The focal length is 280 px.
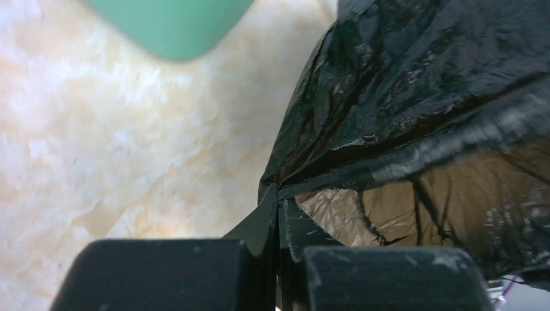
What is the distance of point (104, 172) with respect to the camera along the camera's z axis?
0.859 ft

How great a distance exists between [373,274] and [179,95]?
30.9 cm

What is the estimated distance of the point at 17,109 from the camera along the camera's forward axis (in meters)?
0.238

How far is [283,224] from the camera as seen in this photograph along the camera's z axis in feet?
0.301

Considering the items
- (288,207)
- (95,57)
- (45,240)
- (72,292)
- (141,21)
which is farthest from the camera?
(141,21)

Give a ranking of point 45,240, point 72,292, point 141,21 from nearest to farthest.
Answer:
point 72,292 < point 45,240 < point 141,21

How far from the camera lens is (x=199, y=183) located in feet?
0.990

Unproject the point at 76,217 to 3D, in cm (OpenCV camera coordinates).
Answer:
(-18.1, 5.5, 24.7)

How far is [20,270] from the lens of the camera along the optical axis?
0.225 meters

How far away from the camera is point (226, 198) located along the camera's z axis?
1.028 feet

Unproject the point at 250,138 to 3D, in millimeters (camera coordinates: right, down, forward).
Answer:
(-35, -20, 336)

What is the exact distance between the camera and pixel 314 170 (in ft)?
0.440

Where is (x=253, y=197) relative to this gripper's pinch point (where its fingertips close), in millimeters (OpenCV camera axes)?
(-30, 30, 179)

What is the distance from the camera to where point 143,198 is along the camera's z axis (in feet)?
0.900

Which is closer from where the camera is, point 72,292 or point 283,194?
point 72,292

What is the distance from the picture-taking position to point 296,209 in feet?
0.352

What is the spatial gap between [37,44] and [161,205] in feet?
0.601

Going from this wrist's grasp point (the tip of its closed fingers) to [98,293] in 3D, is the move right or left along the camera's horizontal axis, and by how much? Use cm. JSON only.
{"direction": "left", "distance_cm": 1.9}

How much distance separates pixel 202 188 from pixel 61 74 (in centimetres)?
16.8

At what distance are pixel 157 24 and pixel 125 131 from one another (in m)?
0.124

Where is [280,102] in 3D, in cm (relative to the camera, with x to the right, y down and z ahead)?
(0.1, -6.8, 36.3)

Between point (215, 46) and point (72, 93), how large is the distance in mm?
156

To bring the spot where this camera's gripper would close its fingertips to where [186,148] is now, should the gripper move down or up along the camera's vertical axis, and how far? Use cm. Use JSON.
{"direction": "up", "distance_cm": 2.7}

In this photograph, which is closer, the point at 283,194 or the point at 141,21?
the point at 283,194

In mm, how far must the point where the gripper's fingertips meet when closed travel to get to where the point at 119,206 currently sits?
193

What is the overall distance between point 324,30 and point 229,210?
0.968ft

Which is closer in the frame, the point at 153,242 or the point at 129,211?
the point at 153,242
